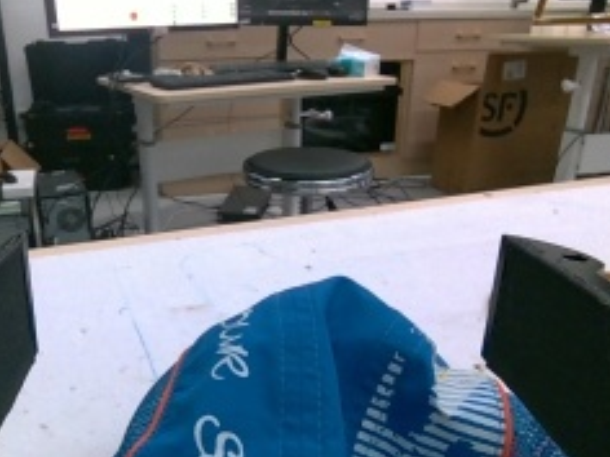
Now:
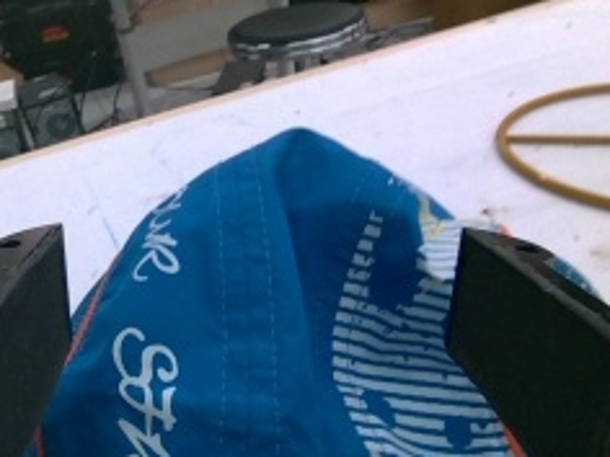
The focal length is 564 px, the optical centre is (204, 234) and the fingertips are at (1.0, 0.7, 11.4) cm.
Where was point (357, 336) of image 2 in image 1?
[374, 455]
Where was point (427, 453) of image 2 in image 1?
out of view
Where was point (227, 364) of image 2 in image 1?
[282, 455]
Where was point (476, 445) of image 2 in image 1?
out of view
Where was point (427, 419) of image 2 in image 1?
out of view
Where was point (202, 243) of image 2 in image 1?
[268, 357]
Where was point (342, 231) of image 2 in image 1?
[370, 364]
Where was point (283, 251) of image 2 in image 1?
[329, 373]
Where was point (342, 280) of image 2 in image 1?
[366, 405]
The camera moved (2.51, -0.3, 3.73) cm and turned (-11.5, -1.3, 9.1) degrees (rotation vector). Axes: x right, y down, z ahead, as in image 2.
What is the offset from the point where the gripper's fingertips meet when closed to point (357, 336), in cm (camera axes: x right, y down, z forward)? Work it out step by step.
In image 1: (374, 455)
Lens distortion: small
Corrected for the turn = (374, 455) rotated by (11.5, 1.3, -9.1) degrees = (402, 305)
Disparity in x = 402 - 357 = 45 px
Pixels from centre = 402 - 204 = 198 px
Depth = (focal length · move right - pixels from centre · move ahead) / disparity = (564 · 2.51 - 198 · 3.73) / 45 = (1415.64 - 738.54) / 45 = 677.1 / 45 = 15.0 cm
Right of the camera = (x - centre x) · depth / focal length = (357 - 204) · 15.0 / 564 = 4.1 cm
Down from the camera = (y - centre y) · depth / focal length = (336 - 234) · 15.0 / 564 = 2.7 cm
From the fingertips = (right, down, depth) - fingertips = (4.1, 2.7, 15.0) - (1.0, 0.7, 11.4) = (3.1, 2.0, 3.6) cm
Would the fingertips close on that exact spot? no
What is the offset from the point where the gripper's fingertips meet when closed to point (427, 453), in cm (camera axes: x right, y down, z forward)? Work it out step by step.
In image 1: out of view, so can't triangulate
Depth ≈ 13.8 cm
Right of the camera = (x - centre x) · depth / focal length = (427 - 204) · 13.8 / 564 = 5.5 cm
Down from the camera = (y - centre y) · depth / focal length = (453 - 234) · 13.8 / 564 = 5.4 cm
From the fingertips = (right, down, depth) - fingertips = (5.5, 5.4, 13.8) - (1.0, 0.7, 11.4) = (4.5, 4.7, 2.4) cm
Would the fingertips close on that exact spot? no
